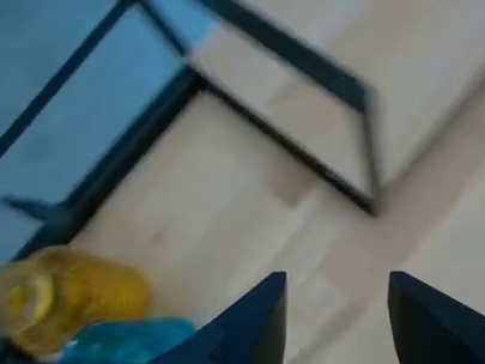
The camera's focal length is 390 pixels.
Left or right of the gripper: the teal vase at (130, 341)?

Left

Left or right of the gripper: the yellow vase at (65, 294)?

Left

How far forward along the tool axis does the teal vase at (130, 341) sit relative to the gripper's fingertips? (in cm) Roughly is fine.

10 centimetres

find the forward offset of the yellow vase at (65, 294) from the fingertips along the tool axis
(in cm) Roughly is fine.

12 centimetres

